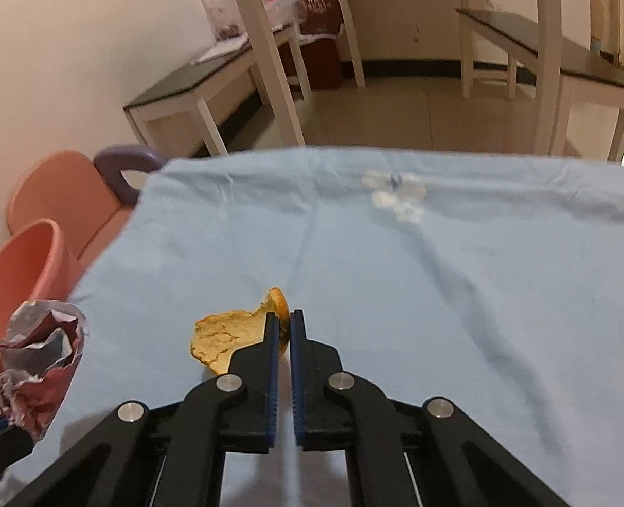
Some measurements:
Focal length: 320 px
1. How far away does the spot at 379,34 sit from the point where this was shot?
53.9 inches.
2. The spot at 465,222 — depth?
7.8 inches.
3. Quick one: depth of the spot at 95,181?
26.4 inches.
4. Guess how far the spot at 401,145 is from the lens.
44.2 inches.
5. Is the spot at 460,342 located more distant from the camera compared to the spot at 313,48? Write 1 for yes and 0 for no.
0
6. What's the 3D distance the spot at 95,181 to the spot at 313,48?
50.3 inches.
